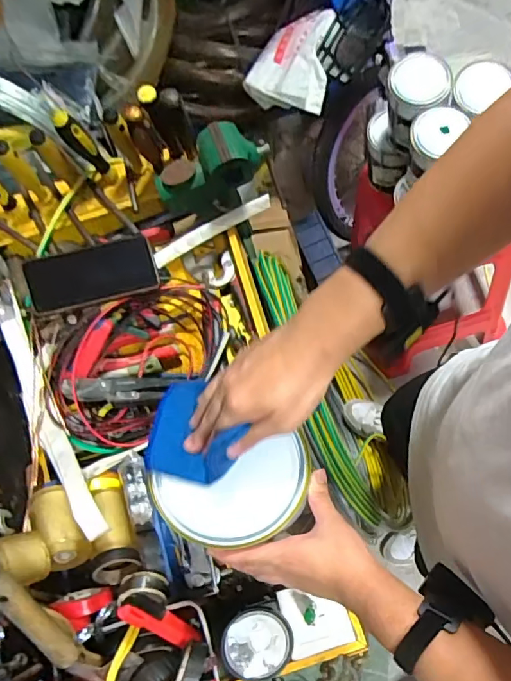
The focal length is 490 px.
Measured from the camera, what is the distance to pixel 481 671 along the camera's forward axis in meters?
0.283

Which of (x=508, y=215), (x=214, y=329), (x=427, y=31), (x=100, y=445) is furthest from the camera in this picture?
(x=427, y=31)

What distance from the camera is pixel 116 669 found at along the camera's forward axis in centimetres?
48.1

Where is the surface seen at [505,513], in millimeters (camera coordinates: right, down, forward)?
(160, 111, 274)

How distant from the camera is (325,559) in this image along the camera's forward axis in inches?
16.13

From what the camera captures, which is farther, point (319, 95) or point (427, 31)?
point (427, 31)

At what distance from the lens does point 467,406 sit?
0.352m

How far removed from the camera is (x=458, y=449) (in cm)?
34.1

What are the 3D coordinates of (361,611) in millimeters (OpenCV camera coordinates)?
(92, 241, 383)

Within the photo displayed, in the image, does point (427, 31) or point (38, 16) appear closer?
point (38, 16)

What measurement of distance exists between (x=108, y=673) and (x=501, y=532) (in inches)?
17.17

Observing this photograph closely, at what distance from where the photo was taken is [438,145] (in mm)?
865

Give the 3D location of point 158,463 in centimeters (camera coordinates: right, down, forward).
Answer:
(-8.7, 12.1, 46.9)

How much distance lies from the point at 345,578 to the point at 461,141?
0.351 metres

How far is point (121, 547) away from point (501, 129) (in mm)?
550

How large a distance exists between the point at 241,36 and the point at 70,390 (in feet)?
3.586

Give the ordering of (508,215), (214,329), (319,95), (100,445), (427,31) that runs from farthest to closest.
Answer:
(427,31) → (319,95) → (214,329) → (100,445) → (508,215)

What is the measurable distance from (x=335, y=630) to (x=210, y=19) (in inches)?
56.28

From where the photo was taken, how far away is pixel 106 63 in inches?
52.59

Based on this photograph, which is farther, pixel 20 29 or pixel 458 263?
pixel 20 29

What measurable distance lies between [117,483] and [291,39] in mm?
1004

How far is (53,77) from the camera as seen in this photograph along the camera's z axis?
1.211 meters

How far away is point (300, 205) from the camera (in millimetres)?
1747
